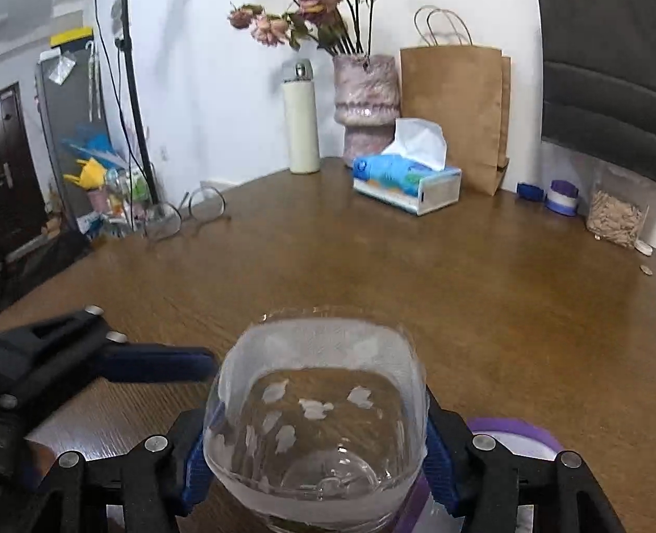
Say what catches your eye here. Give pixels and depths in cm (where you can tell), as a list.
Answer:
- brown table (482, 297): 26.0 cm
- clear plastic cup (317, 427)

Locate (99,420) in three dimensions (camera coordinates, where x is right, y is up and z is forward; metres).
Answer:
(-0.161, -0.104, 0.163)

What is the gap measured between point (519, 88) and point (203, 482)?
650 mm

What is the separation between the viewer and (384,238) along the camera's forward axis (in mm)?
364

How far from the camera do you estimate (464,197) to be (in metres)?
0.478

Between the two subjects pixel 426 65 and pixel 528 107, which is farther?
pixel 426 65

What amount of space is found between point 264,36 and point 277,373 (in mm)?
612

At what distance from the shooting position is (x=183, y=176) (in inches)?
54.90

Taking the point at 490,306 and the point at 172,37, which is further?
the point at 172,37

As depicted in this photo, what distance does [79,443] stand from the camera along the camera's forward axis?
143 mm

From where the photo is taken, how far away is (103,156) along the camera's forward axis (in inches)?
63.72

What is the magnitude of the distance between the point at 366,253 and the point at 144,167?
787 mm

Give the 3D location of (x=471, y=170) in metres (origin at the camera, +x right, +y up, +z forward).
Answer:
(0.249, 0.172, 0.504)

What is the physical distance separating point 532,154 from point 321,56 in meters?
0.524

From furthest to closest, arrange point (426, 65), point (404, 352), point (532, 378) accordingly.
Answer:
point (426, 65)
point (532, 378)
point (404, 352)

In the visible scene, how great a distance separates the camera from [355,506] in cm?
6.9

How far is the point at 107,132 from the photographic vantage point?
1981 millimetres

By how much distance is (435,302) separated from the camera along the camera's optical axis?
10.14 inches
